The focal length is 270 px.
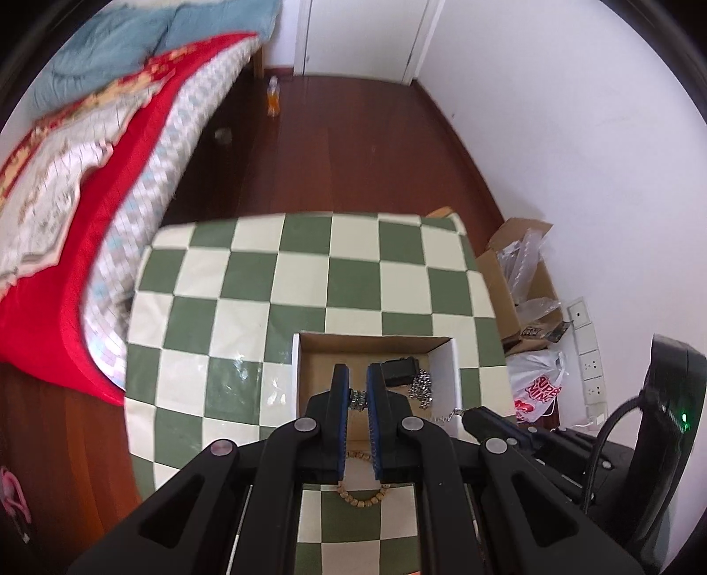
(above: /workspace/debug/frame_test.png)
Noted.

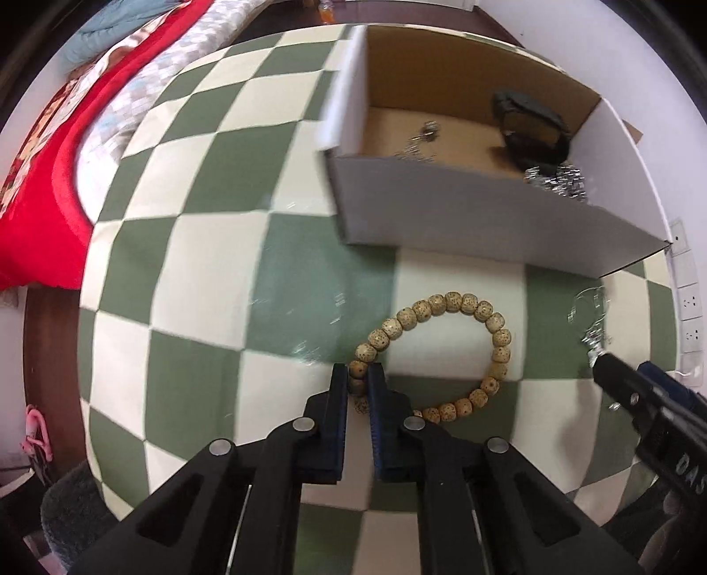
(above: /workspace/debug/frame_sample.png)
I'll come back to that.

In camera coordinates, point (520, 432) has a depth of 0.116 m.
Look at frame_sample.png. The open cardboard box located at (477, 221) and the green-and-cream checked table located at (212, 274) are 0.141 m apart.
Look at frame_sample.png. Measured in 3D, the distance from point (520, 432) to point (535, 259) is 0.097 m.
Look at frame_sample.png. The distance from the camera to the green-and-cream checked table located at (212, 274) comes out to 0.142 m.
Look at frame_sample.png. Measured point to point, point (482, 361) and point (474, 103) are 0.171 m apart.
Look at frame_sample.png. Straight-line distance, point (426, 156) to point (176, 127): 0.228 m.
